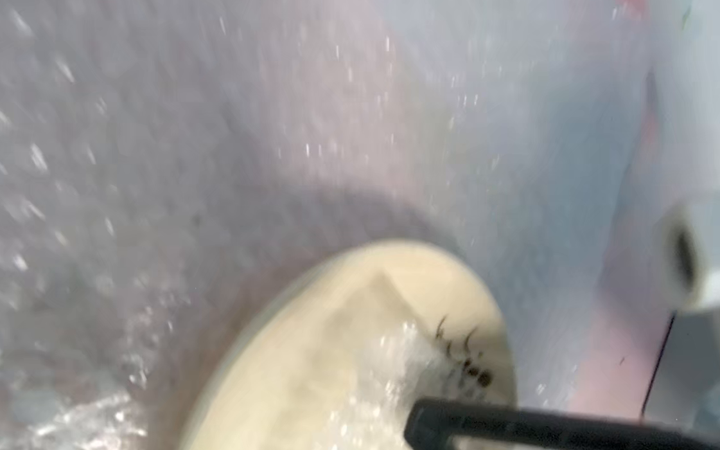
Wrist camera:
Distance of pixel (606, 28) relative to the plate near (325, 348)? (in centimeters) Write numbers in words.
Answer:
twenty-two centimetres
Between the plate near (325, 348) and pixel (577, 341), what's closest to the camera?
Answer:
the plate near (325, 348)
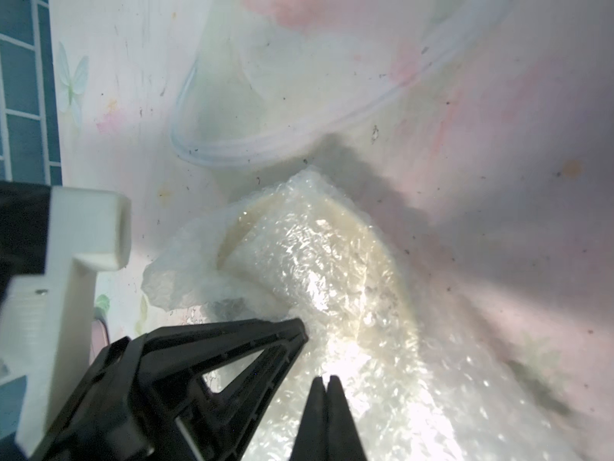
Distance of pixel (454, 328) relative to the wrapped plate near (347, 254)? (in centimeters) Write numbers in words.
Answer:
six centimetres
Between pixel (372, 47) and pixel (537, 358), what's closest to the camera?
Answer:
pixel (537, 358)
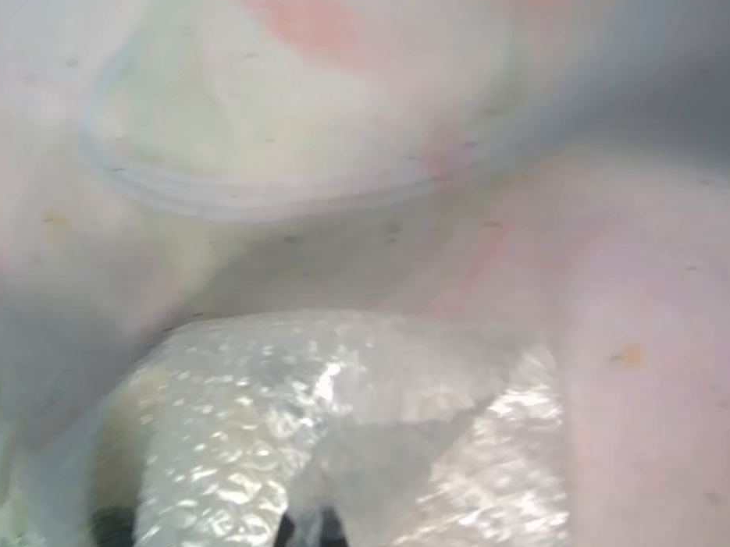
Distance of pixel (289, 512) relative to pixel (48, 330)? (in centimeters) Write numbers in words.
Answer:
twenty-six centimetres
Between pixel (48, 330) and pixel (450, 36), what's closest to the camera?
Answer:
pixel (450, 36)
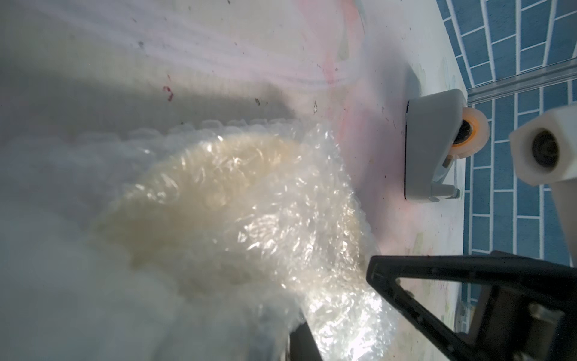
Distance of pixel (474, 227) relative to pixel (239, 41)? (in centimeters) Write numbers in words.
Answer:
seventy-four centimetres
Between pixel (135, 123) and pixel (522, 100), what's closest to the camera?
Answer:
pixel (135, 123)
